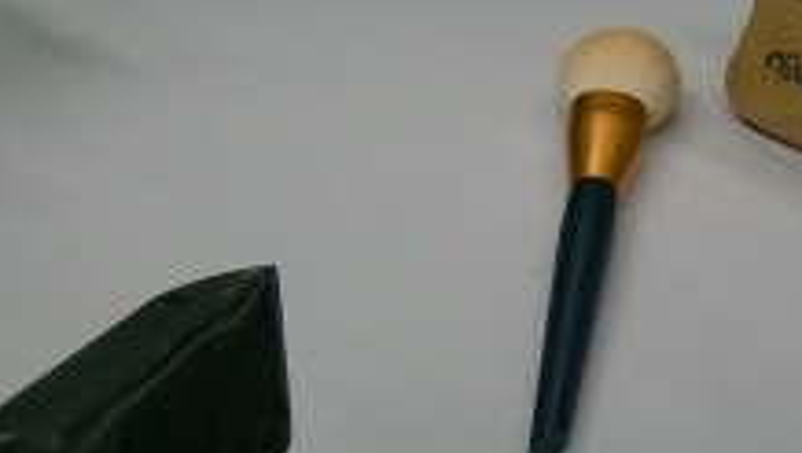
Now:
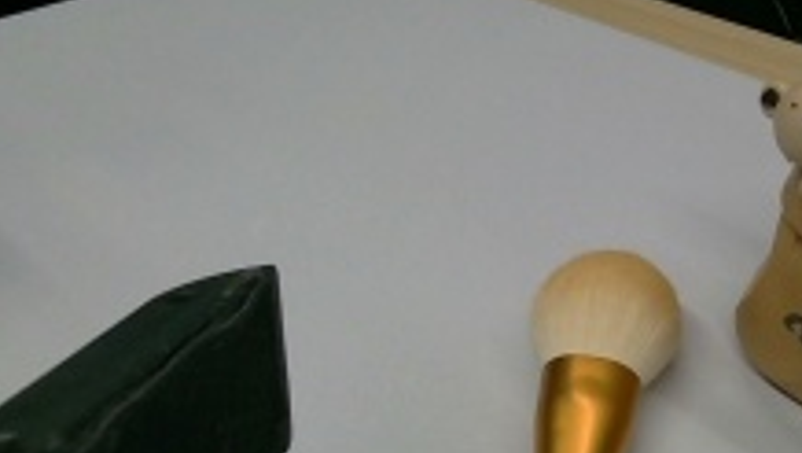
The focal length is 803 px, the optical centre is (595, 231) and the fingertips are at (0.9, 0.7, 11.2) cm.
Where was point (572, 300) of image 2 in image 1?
[591, 54]
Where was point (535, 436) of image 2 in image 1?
[566, 147]
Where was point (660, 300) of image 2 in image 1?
[662, 57]
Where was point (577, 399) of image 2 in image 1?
[600, 114]
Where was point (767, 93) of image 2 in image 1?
out of view
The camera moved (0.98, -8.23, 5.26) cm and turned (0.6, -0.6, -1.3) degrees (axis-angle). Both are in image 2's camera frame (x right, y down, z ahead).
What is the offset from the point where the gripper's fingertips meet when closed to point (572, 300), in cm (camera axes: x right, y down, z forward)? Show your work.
Match in image 1: (591, 54)
Lens distortion: small
With the camera's turn undone = (591, 54) rotated by (-0.6, 0.6, 1.3) degrees = (603, 63)
Disparity in y = 63 - 300 = -237 px
Pixels from centre = 63 - 231 = -168 px
Depth = (focal length * move down - pixels from centre * move ahead) / disparity = (803 * (-8.23) - (-168) * 5.26) / (-237) = (-6608.69 - (-883.68)) / (-237) = -5725.01 / (-237) = 24.2 cm
Right of the camera = (x - centre x) * depth / focal length = (572 - 595) * 24.2 / 803 = -0.7 cm
Down from the camera = (y - centre y) * depth / focal length = (300 - 231) * 24.2 / 803 = 2.1 cm
Offset = (right, down, depth) - fingertips = (-0.7, 2.1, 24.2) - (0.9, 0.7, 11.2) = (-1.6, 1.4, 13.0) cm
Between the fingers? no
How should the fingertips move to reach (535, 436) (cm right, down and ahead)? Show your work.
Match in image 1: (566, 147)
Lens distortion: small
With the camera's turn undone = (566, 147) rotated by (-0.6, 0.6, 1.3) degrees = (576, 155)
Disparity in y = 155 - 436 = -281 px
Pixels from centre = 155 - 231 = -76 px
Depth = (focal length * move down - pixels from centre * move ahead) / disparity = (803 * (-8.23) - (-76) * 5.26) / (-281) = (-6608.69 - (-399.76)) / (-281) = -6208.93 / (-281) = 22.1 cm
Right of the camera = (x - centre x) * depth / focal length = (535 - 595) * 22.1 / 803 = -1.7 cm
Down from the camera = (y - centre y) * depth / focal length = (436 - 231) * 22.1 / 803 = 5.6 cm
Offset = (right, down, depth) - fingertips = (-1.7, 5.6, 22.1) - (0.9, 0.7, 11.2) = (-2.6, 4.9, 10.9) cm
Between the fingers? no
